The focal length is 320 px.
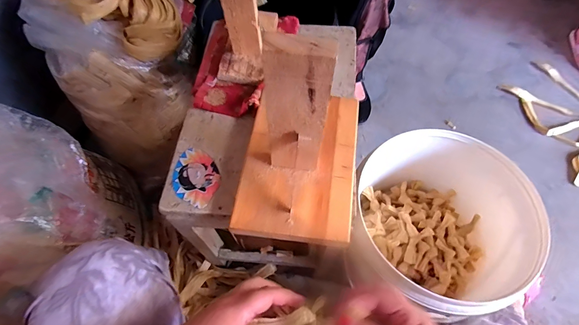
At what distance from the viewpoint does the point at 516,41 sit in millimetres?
1110

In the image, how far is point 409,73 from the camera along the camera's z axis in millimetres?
1067

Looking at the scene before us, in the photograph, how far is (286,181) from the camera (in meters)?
0.399

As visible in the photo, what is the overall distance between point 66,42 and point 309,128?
57.1cm

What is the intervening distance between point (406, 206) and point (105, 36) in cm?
68.4

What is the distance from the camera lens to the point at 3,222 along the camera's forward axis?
1.516 ft

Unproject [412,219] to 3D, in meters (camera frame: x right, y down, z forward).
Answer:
(0.243, 0.113, 0.637)

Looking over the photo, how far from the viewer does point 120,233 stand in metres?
0.670

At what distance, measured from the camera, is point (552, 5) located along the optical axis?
1.176 m

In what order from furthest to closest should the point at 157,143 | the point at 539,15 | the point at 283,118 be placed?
1. the point at 539,15
2. the point at 157,143
3. the point at 283,118

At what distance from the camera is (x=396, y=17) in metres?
1.173

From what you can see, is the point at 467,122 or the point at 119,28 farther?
the point at 467,122

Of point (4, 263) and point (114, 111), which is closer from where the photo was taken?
point (4, 263)

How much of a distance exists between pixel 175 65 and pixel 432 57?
2.741ft

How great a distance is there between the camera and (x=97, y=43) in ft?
2.058

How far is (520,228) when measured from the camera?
53.0cm

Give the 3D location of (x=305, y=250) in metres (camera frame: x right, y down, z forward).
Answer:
(0.031, 0.174, 0.642)

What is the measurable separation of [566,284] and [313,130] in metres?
0.846

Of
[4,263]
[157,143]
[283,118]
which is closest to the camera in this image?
[283,118]

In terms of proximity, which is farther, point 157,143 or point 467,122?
point 467,122

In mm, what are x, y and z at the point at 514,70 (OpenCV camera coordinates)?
(736, -301, 1057)

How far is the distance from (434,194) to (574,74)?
0.775m

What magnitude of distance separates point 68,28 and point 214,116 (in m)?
0.390
